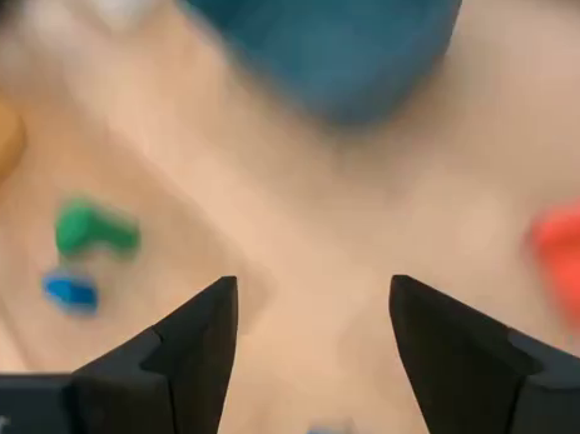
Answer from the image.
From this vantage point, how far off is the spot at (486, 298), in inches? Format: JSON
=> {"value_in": 9.4}
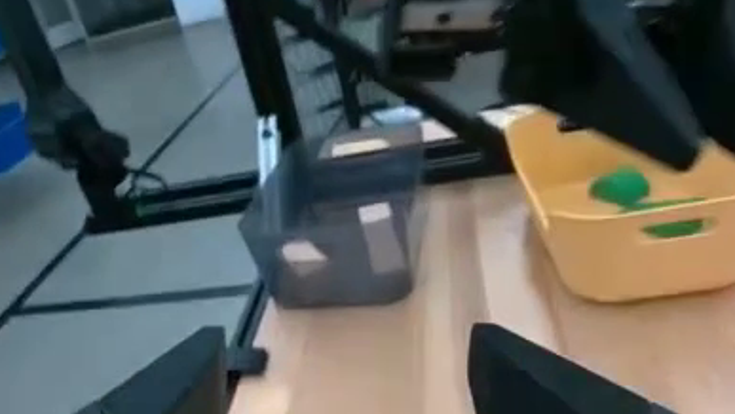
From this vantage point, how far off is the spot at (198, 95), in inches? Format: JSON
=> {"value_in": 140.7}
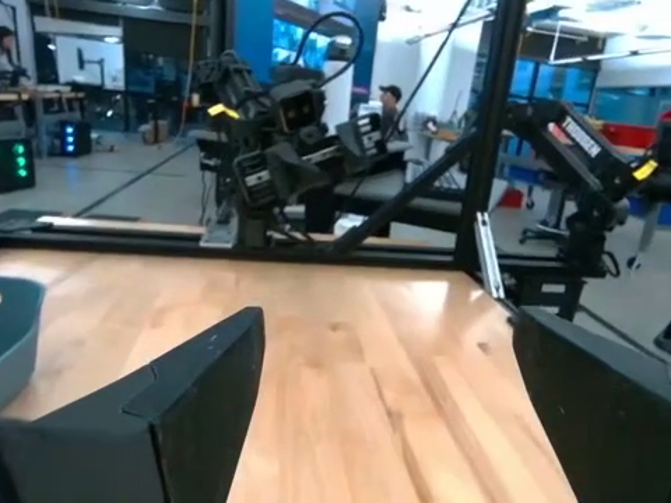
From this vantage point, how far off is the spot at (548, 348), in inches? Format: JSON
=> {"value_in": 3.5}
